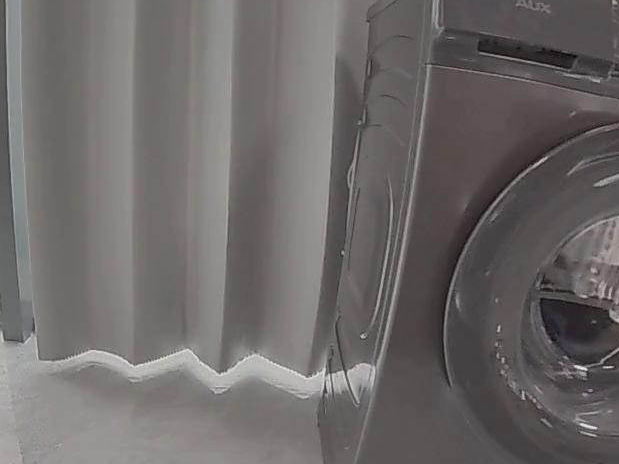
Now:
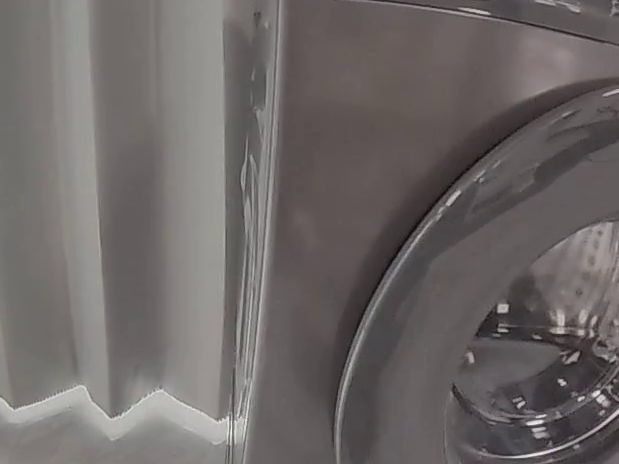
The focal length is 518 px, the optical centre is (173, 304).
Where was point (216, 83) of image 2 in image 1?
[326, 104]
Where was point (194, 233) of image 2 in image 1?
[300, 220]
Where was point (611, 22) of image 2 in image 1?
[609, 84]
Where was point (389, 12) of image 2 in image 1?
[484, 78]
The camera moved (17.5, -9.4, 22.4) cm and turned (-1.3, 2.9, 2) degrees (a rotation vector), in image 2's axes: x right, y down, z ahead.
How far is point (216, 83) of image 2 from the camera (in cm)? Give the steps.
Match in image 1: (326, 104)
Lens distortion: too large to triangulate
Depth by eye ≈ 74.4 cm
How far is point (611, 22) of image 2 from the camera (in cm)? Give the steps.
Match in image 1: (609, 84)
Lens distortion: too large to triangulate
Depth by eye ≈ 23.9 cm
